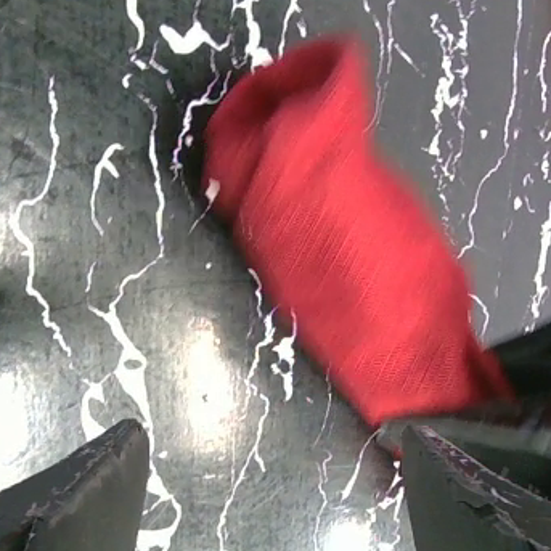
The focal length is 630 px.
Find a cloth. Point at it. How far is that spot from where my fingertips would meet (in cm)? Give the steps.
Where the fingertips would meet: pixel (278, 435), depth: about 14.9 cm
Cloth: pixel (351, 256), depth: about 21.0 cm
Ahead = object depth - fingertip depth = 21.0 - 14.9 = 6.1 cm
Right of the fingertips: about 2.3 cm
Down from the fingertips: about -5.2 cm
Distance = sqrt(ahead^2 + right^2 + down^2) = sqrt(6.1^2 + 2.3^2 + (-5.2)^2) = 8.3 cm
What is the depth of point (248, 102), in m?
0.199
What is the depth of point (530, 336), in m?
0.255
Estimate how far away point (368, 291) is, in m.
0.220
